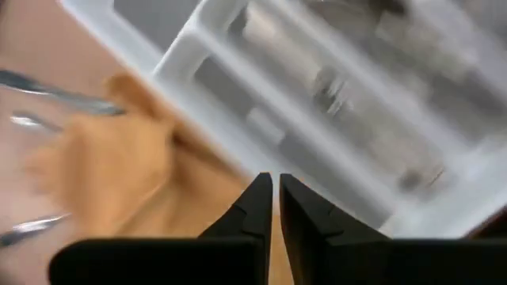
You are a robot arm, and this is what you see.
To get my fingers lined up with the slim shiny metal utensil at <96, 106>, which way and how far do I move sideways?
1. right by 19.0 cm
2. left by 19.0 cm

2

How far in front of the tool tip does the slim shiny metal utensil at <96, 106> sit along the gripper's axis, ignoring sideways offset?
1. 58.7 cm
2. 33.7 cm
3. 19.3 cm

3

